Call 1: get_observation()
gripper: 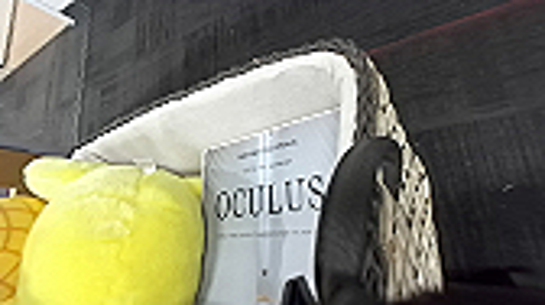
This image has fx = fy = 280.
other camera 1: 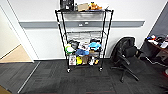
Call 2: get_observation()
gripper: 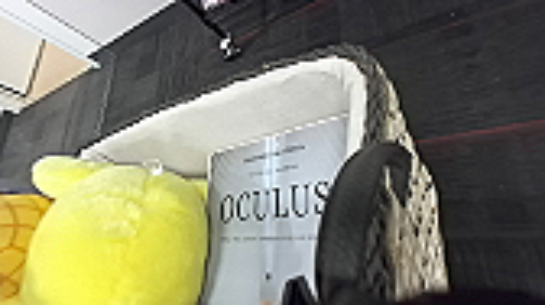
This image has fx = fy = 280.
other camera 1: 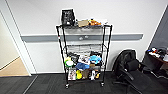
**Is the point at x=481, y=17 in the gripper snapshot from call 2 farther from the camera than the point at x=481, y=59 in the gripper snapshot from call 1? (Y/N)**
Y.

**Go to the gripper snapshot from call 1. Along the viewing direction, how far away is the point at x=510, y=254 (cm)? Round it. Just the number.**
55

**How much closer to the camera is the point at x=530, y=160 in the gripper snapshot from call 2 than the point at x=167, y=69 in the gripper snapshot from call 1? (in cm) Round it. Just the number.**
65

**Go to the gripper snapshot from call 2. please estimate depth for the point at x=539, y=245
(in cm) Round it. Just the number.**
57

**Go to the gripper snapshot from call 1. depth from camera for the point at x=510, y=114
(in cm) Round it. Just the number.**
59

